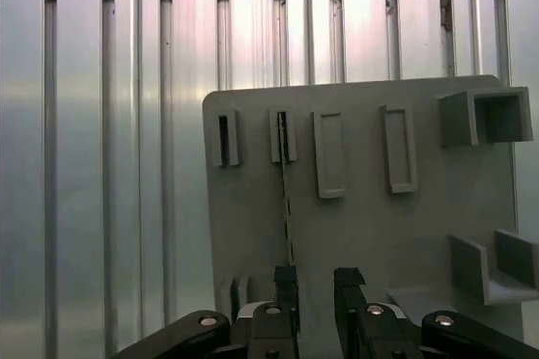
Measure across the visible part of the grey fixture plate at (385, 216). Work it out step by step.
True size ≈ 20.6 cm
Edge pixels: (211, 228), (514, 210)
Size in the image = sqrt((514 - 211)^2 + (228 - 210)^2) = 304 px
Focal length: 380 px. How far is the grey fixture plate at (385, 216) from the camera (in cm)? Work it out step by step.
Depth = focal length * true size / size in the image = 380 * 20.6 / 304 = 25.8 cm
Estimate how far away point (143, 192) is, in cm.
26.1
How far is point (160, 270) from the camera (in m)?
0.259
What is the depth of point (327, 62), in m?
0.268
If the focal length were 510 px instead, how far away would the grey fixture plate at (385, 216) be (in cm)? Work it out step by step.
Depth = focal length * true size / size in the image = 510 * 20.6 / 304 = 34.6 cm
